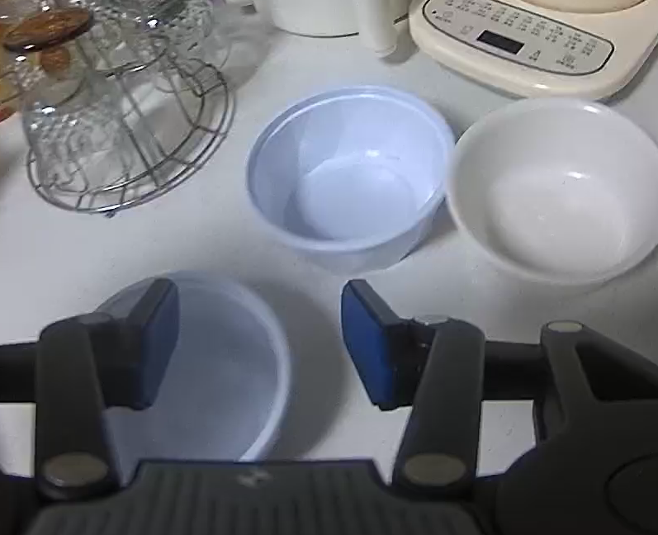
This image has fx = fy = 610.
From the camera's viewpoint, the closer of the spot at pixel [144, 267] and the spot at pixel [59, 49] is the spot at pixel [59, 49].
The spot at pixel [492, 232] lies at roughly 333 mm from the camera.
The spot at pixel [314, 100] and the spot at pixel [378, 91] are 39 mm apart.
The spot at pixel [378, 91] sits 358 mm from the camera.
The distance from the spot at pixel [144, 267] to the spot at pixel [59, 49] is 145 mm.
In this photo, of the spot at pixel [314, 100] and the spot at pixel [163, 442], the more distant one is the spot at pixel [314, 100].
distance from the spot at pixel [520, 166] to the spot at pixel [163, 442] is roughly 248 mm
